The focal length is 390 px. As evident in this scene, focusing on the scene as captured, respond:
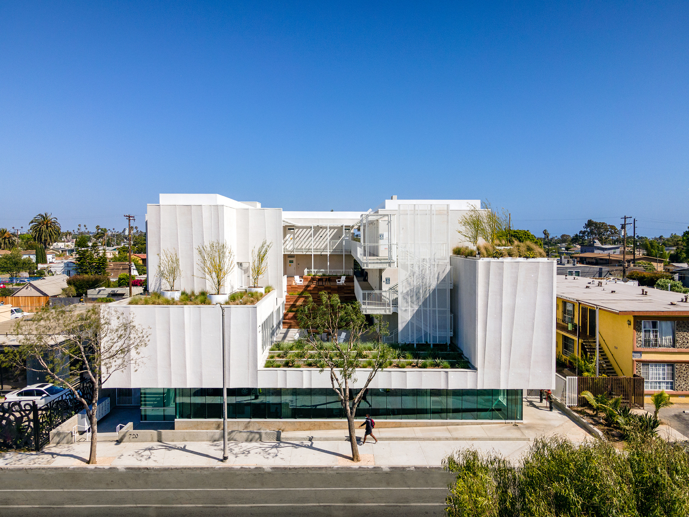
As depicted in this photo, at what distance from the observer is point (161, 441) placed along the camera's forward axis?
17500 mm

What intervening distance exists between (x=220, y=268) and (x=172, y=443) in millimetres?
8436

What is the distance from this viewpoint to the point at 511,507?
796cm

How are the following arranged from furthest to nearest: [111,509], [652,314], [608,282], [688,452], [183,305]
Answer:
1. [608,282]
2. [652,314]
3. [183,305]
4. [111,509]
5. [688,452]

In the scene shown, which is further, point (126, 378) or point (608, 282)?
point (608, 282)

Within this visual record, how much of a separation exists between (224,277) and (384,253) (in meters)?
9.19

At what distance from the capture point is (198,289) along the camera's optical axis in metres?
21.9

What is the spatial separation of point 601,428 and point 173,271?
2274 centimetres

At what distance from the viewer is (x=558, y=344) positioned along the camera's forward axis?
26953 mm

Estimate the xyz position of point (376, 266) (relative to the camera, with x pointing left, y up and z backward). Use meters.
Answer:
(-1.79, -0.43, -21.83)

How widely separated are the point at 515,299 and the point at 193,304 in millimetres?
14812

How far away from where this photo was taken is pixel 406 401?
18.7m

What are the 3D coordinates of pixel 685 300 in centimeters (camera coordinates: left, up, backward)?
(-2055, -252, -2333)

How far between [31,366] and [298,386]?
54.9ft

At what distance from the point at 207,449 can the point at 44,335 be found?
838cm

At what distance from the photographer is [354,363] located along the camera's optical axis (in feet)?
55.4

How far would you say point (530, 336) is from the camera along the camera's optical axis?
1745 cm

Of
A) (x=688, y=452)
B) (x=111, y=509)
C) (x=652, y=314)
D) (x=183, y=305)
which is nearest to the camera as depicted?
(x=688, y=452)

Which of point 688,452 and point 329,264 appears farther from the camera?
point 329,264

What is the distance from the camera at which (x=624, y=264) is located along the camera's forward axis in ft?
136

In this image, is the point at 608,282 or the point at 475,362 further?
the point at 608,282

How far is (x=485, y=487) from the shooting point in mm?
8195

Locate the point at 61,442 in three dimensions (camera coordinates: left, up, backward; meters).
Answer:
(12.76, -8.32, -17.50)
